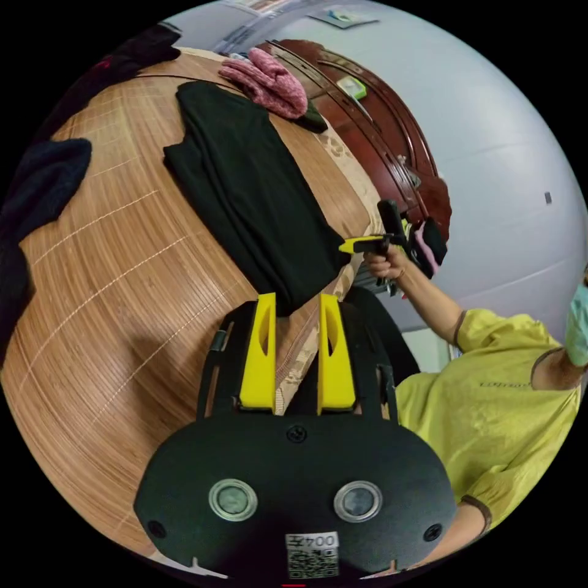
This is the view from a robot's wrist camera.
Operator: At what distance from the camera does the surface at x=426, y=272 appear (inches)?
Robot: The depth is 40.8 in.
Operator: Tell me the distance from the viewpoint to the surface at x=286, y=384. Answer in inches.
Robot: Roughly 9.7 in from the viewpoint.
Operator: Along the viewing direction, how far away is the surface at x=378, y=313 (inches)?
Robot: It's 20.6 in away.
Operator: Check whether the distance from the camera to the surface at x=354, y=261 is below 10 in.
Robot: No
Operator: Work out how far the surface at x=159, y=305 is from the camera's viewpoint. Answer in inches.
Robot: About 6.0 in from the camera.
